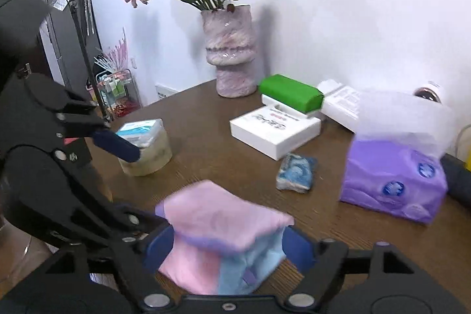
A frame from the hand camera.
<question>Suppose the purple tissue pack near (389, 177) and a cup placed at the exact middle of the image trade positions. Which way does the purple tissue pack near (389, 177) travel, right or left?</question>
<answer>Left</answer>
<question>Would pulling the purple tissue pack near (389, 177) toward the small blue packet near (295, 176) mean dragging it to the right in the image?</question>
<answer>No</answer>
